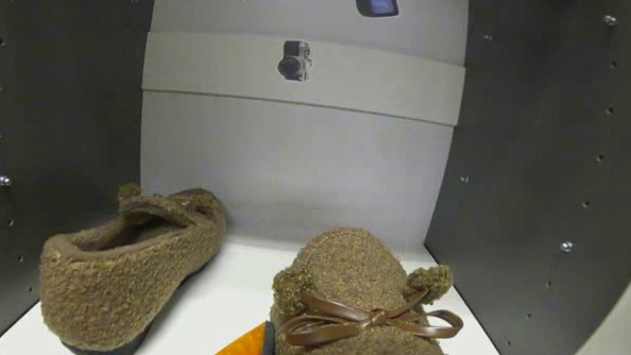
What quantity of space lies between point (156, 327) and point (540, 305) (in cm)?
24.5

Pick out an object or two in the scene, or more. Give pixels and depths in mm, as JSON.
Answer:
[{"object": "white shelf", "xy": [217, 305], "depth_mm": 224}, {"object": "cabinet", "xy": [15, 104], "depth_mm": 146}]

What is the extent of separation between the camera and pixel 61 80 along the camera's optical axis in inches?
7.35

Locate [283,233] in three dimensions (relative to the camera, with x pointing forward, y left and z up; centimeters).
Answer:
(36.4, 3.4, -6.8)

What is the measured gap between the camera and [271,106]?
32.7 cm

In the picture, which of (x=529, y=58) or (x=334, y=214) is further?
(x=334, y=214)

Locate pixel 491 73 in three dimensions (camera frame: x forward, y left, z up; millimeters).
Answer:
(270, -159, 105)

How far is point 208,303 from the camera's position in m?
0.225

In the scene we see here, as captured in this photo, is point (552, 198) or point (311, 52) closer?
point (552, 198)

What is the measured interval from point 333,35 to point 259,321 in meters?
0.293

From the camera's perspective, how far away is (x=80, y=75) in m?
0.209

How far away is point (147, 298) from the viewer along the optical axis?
0.531 ft

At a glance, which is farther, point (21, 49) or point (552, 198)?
point (552, 198)

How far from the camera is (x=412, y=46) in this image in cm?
31.7

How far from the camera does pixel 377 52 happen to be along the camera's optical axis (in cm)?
31.7

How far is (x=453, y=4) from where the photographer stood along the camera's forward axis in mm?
305

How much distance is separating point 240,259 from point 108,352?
0.536 ft

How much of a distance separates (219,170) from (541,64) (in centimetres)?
31.2
